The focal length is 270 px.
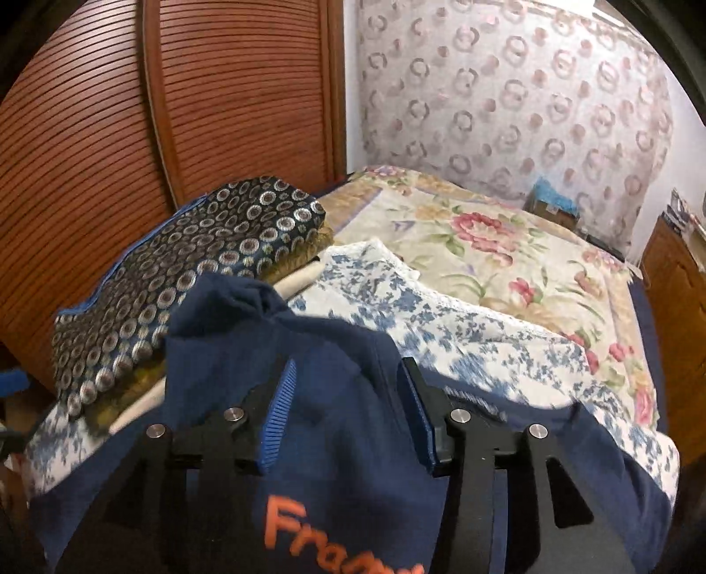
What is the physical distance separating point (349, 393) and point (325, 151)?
108.7cm

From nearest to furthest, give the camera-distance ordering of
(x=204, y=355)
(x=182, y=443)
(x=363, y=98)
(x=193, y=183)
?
(x=182, y=443)
(x=204, y=355)
(x=193, y=183)
(x=363, y=98)

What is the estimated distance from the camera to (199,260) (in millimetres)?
189

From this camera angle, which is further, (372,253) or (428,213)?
(428,213)

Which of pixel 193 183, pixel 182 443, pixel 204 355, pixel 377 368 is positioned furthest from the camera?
pixel 193 183

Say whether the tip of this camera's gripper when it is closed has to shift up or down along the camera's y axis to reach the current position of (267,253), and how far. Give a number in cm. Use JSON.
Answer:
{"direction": "up", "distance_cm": 6.9}

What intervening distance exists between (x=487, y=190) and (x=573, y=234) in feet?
2.658

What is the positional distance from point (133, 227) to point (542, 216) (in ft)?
6.022

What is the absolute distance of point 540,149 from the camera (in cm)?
118.4

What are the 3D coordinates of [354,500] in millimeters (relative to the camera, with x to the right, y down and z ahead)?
(6, 130, 134)

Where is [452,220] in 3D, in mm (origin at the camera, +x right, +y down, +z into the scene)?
(392, -264, 922)

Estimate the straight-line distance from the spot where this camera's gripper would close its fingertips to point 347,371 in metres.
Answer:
0.062

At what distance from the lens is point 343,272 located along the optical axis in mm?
664

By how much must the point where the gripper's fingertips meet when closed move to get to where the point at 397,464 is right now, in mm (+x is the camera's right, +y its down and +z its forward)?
(33, 76, 22)

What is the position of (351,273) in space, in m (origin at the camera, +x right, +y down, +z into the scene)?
(0.015, -0.047, 0.660)

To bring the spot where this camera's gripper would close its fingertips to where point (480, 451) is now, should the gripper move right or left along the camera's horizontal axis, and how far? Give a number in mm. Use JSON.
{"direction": "right", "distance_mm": 35}

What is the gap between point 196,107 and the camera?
0.508 m

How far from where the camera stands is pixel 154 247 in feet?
0.739

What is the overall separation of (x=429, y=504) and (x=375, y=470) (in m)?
0.045

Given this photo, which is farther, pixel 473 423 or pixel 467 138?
pixel 467 138

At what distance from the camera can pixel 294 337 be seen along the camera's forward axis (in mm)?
198

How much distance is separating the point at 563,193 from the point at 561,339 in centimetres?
139.7

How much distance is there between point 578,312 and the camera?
1.902ft

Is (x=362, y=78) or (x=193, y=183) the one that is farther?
(x=362, y=78)

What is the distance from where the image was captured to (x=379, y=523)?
4.80 inches

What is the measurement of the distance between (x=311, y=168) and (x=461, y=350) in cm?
99.1

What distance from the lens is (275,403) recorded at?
0.082m
